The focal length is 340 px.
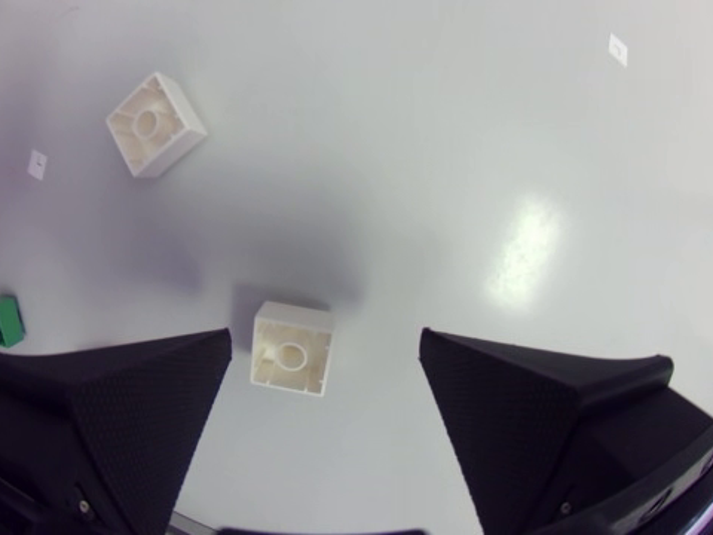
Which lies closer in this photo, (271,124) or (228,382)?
(271,124)

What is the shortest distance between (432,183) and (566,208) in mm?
71

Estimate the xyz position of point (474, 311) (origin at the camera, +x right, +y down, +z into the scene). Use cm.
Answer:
(5.5, 2.1, 15.0)

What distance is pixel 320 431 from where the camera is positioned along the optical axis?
6.47 inches

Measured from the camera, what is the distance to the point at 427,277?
0.145 meters

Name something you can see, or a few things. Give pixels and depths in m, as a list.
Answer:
- white brick (291, 349): 0.130 m

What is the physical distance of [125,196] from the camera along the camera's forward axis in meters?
0.132

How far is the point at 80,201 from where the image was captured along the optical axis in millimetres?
132

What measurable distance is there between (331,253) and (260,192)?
4.0cm

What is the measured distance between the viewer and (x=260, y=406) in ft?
0.524

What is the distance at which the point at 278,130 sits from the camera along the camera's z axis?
12.9 centimetres

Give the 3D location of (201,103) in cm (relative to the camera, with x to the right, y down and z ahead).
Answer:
(-6.7, -7.2, 12.4)

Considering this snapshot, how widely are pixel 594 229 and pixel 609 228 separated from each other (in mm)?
12

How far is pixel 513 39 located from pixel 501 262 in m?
0.107

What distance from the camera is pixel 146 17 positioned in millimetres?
110

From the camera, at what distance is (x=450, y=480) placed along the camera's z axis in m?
0.178

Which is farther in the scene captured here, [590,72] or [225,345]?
[590,72]
